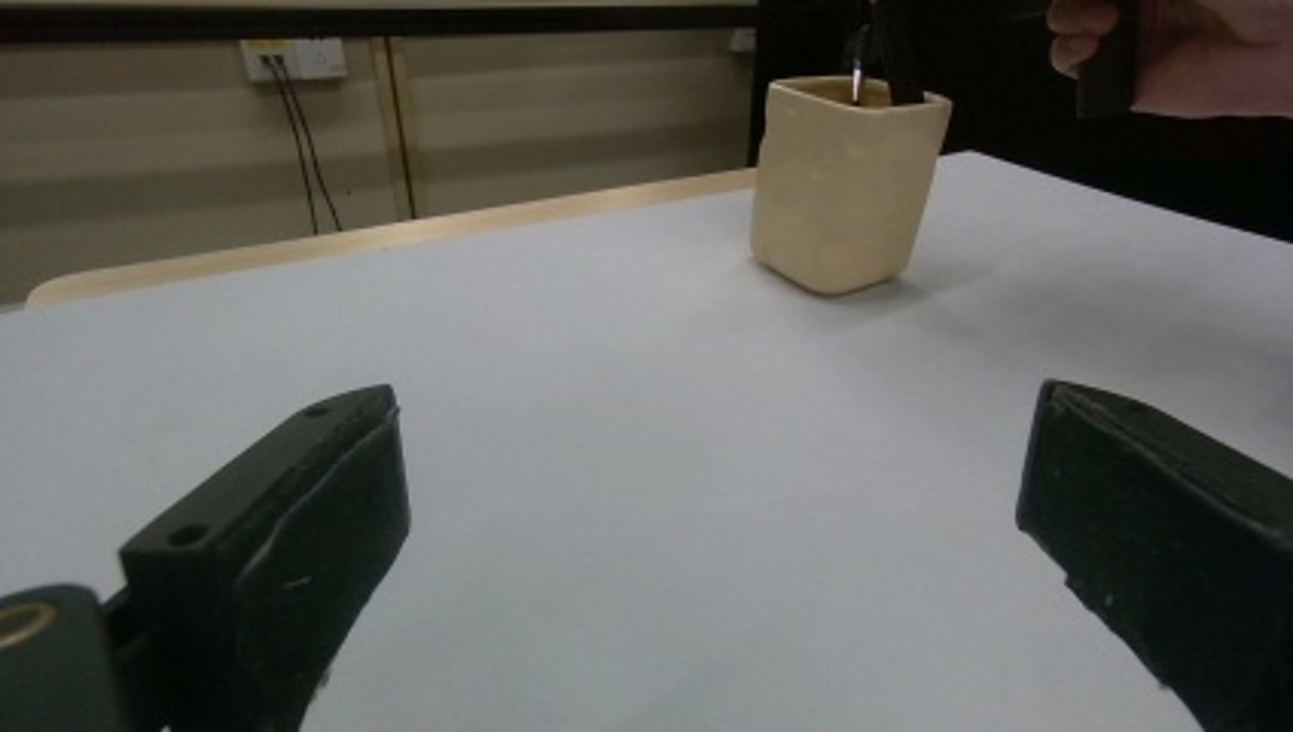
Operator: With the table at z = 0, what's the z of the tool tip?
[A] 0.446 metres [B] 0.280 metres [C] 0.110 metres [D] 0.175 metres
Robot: [C] 0.110 metres
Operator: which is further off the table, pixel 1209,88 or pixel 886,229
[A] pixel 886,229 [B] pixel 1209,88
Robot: [B] pixel 1209,88
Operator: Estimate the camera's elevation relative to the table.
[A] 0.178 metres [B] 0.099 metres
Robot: [A] 0.178 metres
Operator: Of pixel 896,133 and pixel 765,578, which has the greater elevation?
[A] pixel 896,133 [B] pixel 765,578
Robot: [A] pixel 896,133
